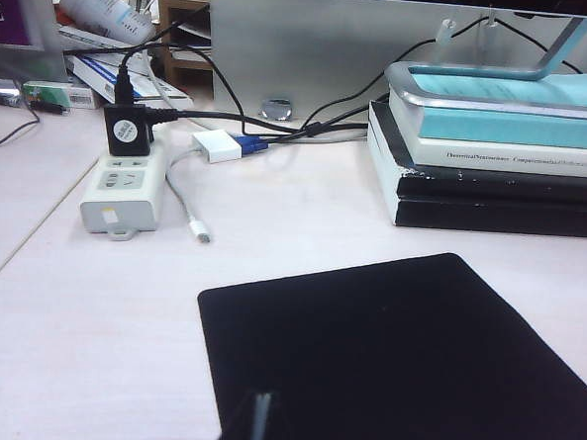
Query: Which of these two is further from the camera: the power strip at 125,188, point 303,36?
Result: Point 303,36.
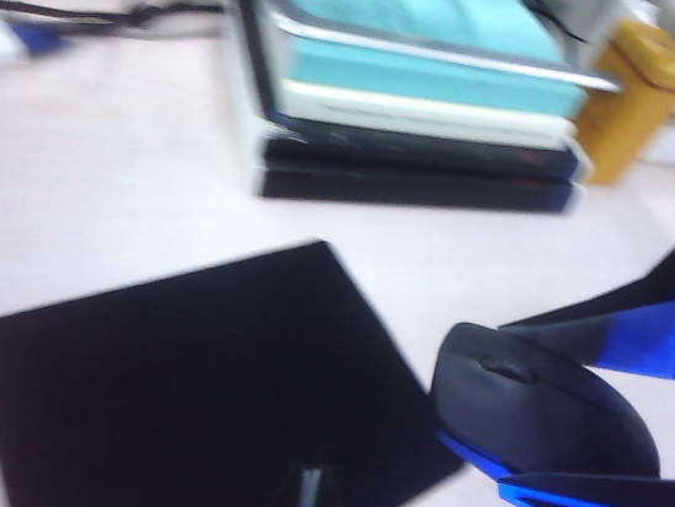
Query: Which of these two is further from the camera: the books at 416,79, the mouse at 540,406?
Result: The books.
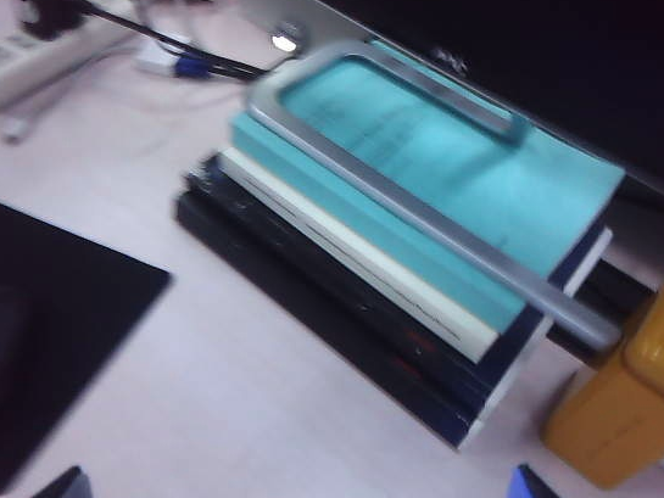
Query: Which of these two is further from the camera: point 35,234, point 191,391?
Result: Point 35,234.
